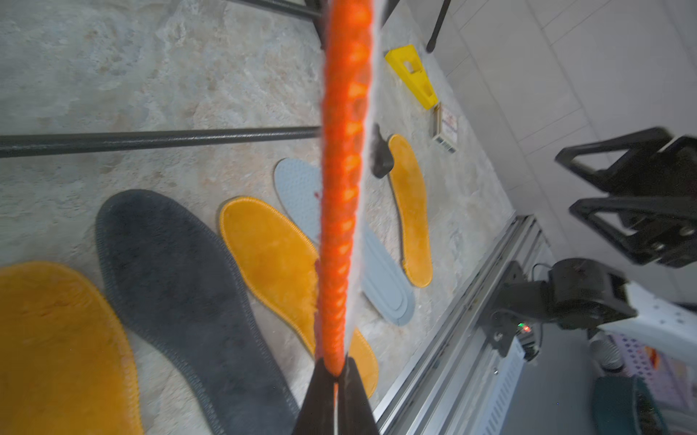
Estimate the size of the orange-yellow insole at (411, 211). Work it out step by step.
Physical size ~ 23.9 cm
Edge pixels: (400, 135), (423, 287)
Size in the image = sqrt((423 - 400)**2 + (287 - 135)**2) = 154 px
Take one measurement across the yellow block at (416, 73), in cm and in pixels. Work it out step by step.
Physical size ~ 12.9 cm
Edge pixels: (396, 48), (437, 101)
Size in the image = sqrt((437 - 396)**2 + (101 - 48)**2) = 67 px
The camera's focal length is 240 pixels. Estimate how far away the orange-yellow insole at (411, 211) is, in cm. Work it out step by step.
Distance = focal length * physical size / size in the image = 240 * 23.9 / 154 = 37.2 cm
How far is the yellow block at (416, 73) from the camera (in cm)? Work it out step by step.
Distance = focal length * physical size / size in the image = 240 * 12.9 / 67 = 46.2 cm
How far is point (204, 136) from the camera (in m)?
0.246
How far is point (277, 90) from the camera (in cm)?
31.2
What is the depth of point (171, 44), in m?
0.255
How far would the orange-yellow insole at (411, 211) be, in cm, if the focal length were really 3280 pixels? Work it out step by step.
Distance = focal length * physical size / size in the image = 3280 * 23.9 / 154 = 509.0 cm
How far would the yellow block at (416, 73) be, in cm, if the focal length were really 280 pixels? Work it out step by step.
Distance = focal length * physical size / size in the image = 280 * 12.9 / 67 = 53.9 cm
